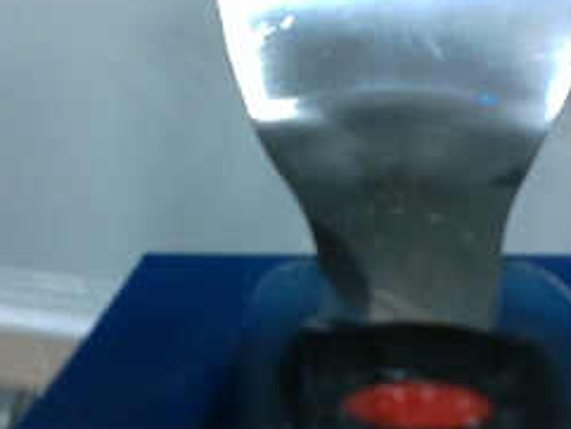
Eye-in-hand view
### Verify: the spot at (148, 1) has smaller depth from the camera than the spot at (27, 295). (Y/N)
N.

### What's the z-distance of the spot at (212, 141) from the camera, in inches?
8.1 in.

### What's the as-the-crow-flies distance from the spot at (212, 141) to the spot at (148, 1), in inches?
2.4 in.

